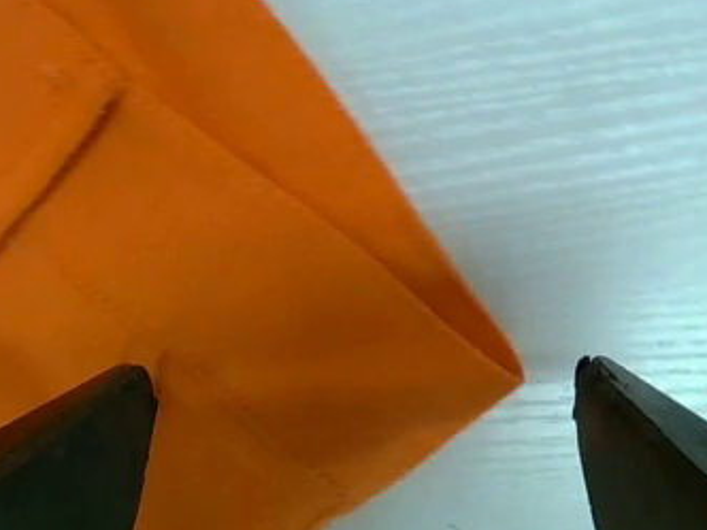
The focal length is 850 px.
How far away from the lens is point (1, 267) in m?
0.181

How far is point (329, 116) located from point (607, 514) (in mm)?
93

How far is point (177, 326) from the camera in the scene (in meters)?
0.179

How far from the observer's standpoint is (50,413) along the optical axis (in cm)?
11.8

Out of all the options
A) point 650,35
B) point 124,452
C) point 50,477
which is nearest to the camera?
point 50,477

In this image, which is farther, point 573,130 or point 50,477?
point 573,130

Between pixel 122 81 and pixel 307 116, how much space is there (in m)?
0.038

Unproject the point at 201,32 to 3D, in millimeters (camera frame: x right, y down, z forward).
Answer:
(-30, -46, 169)

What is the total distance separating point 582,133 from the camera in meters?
0.171

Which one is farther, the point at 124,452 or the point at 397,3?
the point at 397,3

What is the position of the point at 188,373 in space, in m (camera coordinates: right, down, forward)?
(-0.035, 0.023, 0.181)

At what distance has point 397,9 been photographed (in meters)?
0.169

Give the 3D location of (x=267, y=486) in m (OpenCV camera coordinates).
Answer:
(-0.019, 0.048, 0.184)

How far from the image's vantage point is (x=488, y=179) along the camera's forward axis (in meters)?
0.175

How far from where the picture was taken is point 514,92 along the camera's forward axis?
6.70 inches

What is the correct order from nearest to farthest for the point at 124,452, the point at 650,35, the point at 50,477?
1. the point at 50,477
2. the point at 124,452
3. the point at 650,35

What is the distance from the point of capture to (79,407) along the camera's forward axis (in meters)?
0.121

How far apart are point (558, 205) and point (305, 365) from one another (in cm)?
6.3

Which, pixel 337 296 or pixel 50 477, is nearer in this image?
pixel 50 477

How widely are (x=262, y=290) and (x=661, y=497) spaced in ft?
0.318

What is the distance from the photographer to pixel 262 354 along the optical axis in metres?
0.179

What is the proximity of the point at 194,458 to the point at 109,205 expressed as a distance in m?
0.057
